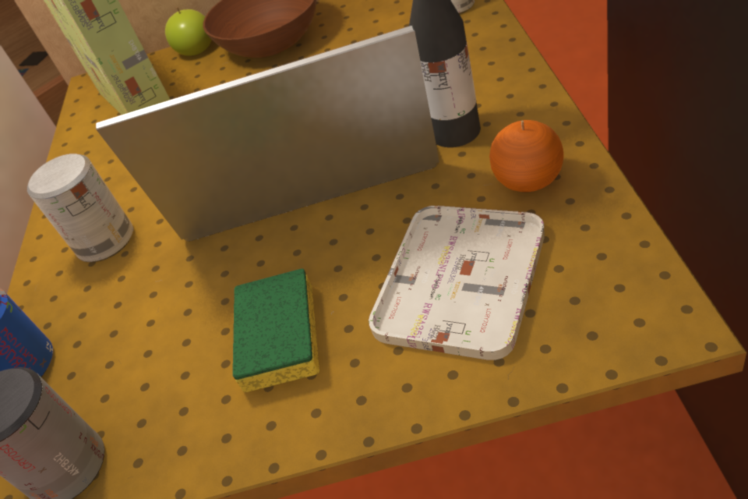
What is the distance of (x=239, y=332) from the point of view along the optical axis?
2.191ft

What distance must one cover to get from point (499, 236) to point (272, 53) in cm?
52.9

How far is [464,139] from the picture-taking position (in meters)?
0.82

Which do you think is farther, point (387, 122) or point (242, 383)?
point (387, 122)

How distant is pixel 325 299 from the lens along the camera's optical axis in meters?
0.71

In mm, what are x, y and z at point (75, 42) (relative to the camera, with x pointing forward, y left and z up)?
(1015, 428, 296)

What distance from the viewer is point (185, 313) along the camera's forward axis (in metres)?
0.74

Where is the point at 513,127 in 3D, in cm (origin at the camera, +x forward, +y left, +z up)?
(71.8, -14.2, 12.3)

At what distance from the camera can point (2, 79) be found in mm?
1140

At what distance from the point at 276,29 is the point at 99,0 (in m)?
0.24

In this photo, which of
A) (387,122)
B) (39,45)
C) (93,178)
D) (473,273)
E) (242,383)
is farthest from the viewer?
(39,45)

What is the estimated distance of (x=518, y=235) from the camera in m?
0.70

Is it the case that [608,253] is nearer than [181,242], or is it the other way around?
[608,253]

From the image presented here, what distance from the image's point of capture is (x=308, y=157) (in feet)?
2.46

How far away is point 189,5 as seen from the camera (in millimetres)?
1153

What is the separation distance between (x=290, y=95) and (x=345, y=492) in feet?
3.67

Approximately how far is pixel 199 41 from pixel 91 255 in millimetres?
444
